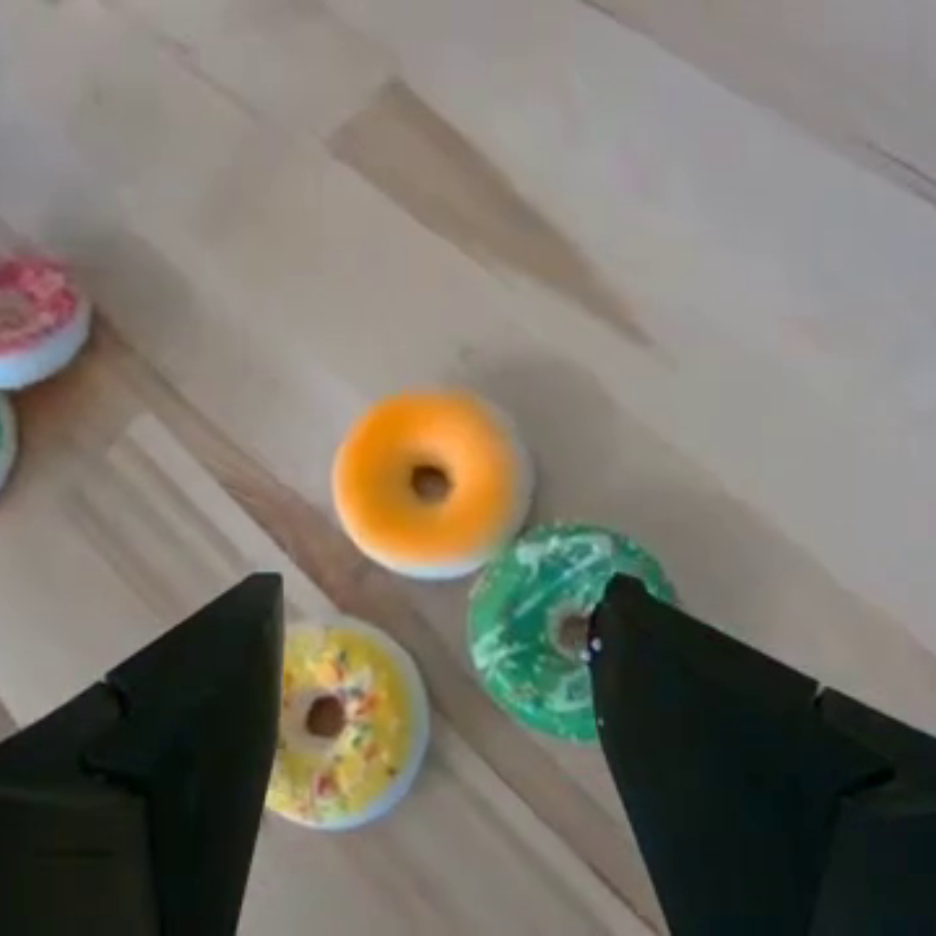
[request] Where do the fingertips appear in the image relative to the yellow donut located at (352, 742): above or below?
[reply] above
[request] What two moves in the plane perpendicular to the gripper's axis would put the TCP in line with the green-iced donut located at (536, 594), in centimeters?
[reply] right by 2.7 centimeters, down by 3.5 centimeters
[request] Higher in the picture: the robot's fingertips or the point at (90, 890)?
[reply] the robot's fingertips
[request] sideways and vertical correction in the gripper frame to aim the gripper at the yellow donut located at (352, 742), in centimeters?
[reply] left by 1.5 centimeters, down by 6.8 centimeters
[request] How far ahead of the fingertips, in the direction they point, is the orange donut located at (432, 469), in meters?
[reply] 0.104 meters
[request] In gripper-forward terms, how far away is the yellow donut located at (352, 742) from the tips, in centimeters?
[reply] 6.4 centimeters
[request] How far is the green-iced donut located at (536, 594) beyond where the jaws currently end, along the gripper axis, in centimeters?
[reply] 7.4 centimeters
